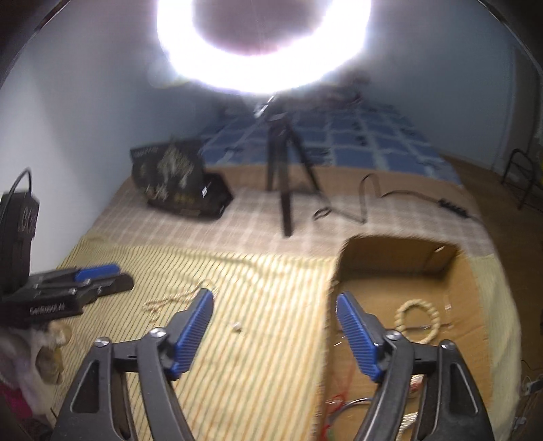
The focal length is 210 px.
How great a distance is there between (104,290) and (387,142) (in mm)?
771

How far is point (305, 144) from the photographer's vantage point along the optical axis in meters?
0.59

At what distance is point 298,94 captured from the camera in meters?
0.81

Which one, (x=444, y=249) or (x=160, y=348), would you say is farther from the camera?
(x=444, y=249)

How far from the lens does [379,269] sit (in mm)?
236

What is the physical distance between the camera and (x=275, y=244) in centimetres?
30.9

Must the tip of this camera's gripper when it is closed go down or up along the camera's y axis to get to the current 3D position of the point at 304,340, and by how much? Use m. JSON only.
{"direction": "down", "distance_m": 0.077}

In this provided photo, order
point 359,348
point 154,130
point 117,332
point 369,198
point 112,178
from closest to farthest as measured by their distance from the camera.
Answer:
point 359,348, point 117,332, point 369,198, point 112,178, point 154,130

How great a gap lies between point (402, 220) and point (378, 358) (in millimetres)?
310

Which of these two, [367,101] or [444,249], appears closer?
[444,249]

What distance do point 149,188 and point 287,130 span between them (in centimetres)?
31.1

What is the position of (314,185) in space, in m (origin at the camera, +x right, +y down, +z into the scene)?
(0.073, -0.089, 0.359)

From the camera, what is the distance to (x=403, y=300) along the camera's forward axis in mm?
208

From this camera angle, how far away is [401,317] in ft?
0.63

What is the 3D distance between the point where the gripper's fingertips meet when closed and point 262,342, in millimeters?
115

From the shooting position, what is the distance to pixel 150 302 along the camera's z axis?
259mm

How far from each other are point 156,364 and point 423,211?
1.385ft

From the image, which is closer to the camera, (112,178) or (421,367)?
(421,367)

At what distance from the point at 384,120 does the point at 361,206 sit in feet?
2.37

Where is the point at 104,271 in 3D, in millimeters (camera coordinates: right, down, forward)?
(-194, 42, 181)

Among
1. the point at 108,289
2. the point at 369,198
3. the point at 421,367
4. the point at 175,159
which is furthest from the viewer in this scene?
the point at 369,198

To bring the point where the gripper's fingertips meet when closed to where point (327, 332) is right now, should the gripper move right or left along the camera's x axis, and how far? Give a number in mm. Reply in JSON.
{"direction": "right", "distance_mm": 43}

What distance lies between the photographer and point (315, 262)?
274 mm

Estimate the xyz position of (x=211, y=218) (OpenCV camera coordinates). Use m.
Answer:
(-0.111, -0.032, 0.368)

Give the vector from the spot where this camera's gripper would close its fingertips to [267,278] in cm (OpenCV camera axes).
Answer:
(-0.8, 1.9, 13.5)

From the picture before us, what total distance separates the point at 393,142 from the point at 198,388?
0.80 m

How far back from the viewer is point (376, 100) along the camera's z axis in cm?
108.5
